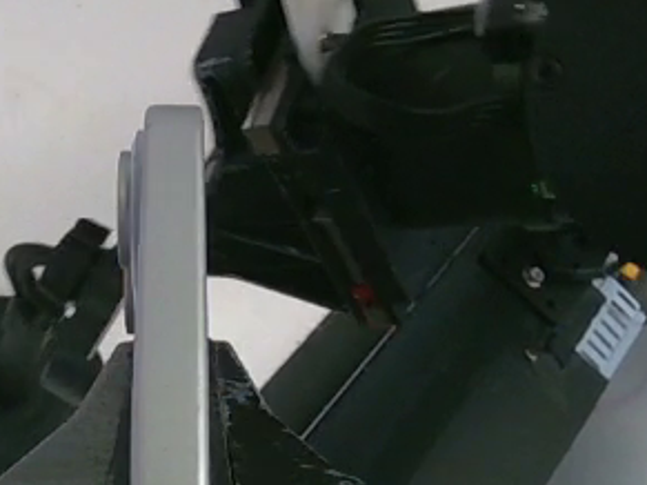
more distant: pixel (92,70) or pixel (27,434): Pixel (92,70).
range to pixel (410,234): 234 millimetres.
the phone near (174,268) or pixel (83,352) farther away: Pixel (83,352).
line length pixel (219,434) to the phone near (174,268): 21 millimetres.
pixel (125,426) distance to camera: 100 millimetres.
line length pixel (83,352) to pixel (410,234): 112 millimetres.
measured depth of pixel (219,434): 99 millimetres.
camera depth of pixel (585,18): 188 millimetres.
